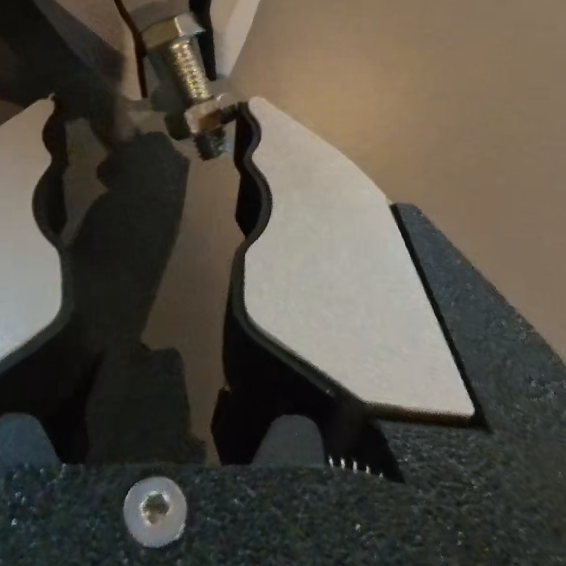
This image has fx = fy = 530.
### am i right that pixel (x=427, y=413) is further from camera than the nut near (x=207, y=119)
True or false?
False.

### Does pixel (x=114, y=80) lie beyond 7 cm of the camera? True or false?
True.

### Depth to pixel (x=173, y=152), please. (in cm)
14.9 cm.

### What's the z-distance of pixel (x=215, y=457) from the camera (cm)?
15.1 cm.

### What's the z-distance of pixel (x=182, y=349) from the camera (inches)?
5.8 in.

